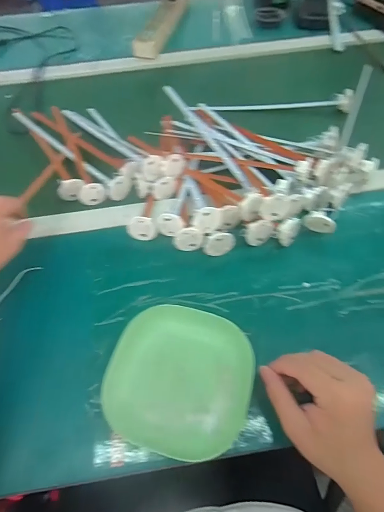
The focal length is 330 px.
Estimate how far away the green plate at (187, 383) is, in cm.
35.4
